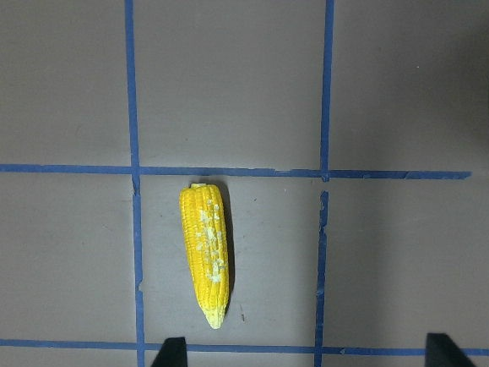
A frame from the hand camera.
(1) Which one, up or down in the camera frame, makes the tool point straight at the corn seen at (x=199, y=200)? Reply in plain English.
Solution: To face the corn head-on, the arm should shift in its camera frame up.
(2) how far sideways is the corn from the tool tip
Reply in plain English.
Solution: Measured left/right from the fingertips, the corn sits 10.0 cm left.
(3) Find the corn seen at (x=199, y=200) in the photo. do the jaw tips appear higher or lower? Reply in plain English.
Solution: In the photo, the jaw tips appear lower than the corn seen at (x=199, y=200).
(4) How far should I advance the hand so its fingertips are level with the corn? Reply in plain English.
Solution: Only counting the approach direction, the corn is forward of the fingertip plane by 31.2 cm.
